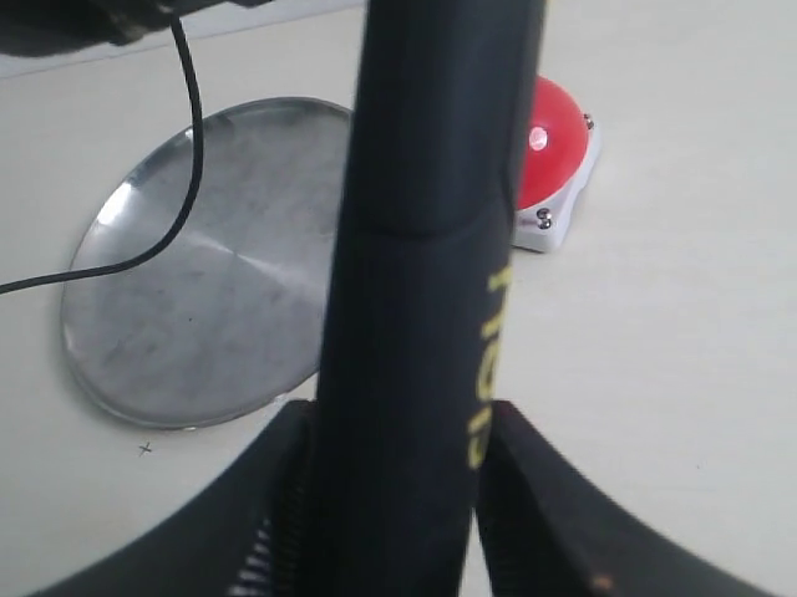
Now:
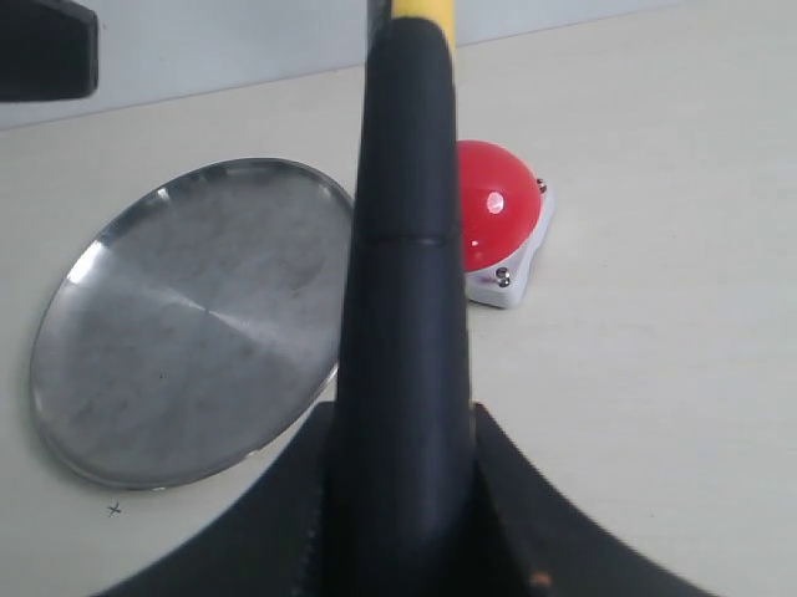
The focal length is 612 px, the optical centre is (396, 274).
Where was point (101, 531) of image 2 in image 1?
[132, 469]
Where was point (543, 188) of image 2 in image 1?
[590, 124]
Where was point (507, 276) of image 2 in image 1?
[548, 218]
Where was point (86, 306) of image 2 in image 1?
[116, 248]
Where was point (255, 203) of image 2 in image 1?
[284, 144]
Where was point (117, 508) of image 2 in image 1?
[148, 447]
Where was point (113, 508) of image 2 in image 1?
[144, 447]
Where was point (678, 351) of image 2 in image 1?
[733, 298]
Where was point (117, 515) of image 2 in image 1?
[148, 454]
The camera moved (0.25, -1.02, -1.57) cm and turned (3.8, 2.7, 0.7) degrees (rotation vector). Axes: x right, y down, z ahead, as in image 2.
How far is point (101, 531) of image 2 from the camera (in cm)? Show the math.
Same point in image 1: (132, 469)
Lens distortion: small
Corrected for the turn = (132, 469) rotated by (-3.8, -2.7, -0.7) degrees = (93, 523)
Shift in x = 93 - 101 = -8 px, too small to triangulate
Estimated depth: about 37.4 cm
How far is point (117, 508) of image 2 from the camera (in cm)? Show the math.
Same point in image 1: (148, 447)
Lens distortion: small
Corrected for the turn = (148, 447) rotated by (-3.8, -2.7, -0.7) degrees = (110, 499)
Shift in y = 499 - 508 = -9 px, too small to triangulate
Estimated depth: about 38.0 cm
